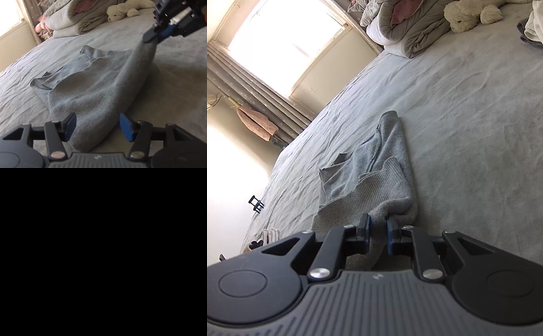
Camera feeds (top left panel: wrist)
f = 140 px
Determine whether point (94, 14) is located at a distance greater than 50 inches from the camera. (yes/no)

no

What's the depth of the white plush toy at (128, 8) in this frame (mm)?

That's 740 millimeters.

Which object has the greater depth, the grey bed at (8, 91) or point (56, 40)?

I'd go with point (56, 40).

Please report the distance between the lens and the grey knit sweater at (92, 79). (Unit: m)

Depth: 0.288 meters.

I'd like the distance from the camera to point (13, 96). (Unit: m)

The camera is 0.448 meters from point (13, 96).

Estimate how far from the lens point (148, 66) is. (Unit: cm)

Close to 20.6 centimeters.

